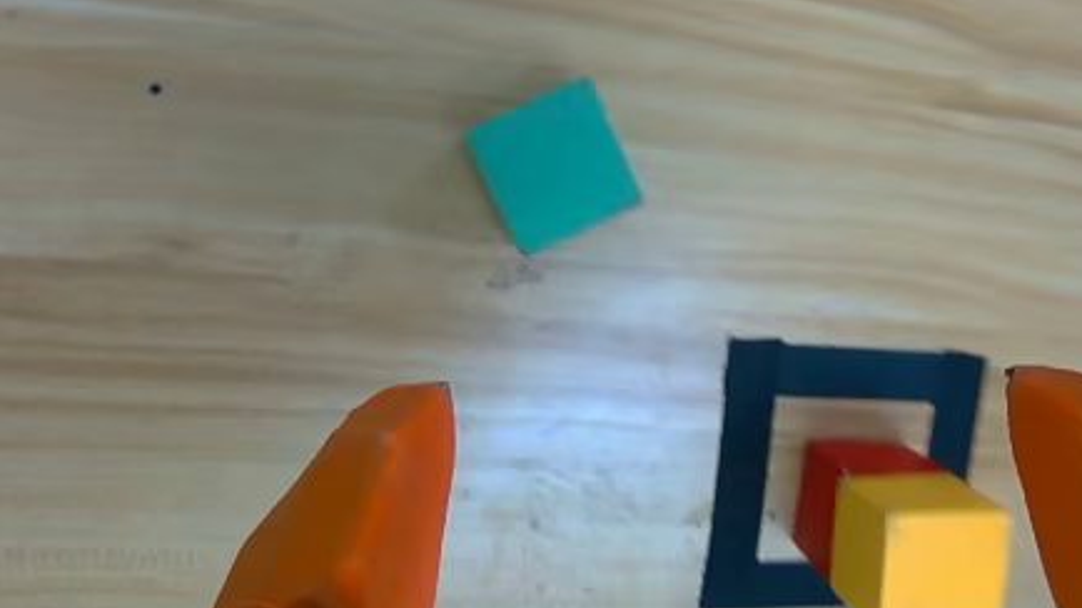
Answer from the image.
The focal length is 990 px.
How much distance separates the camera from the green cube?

11.2 in

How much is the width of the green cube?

1.6 in

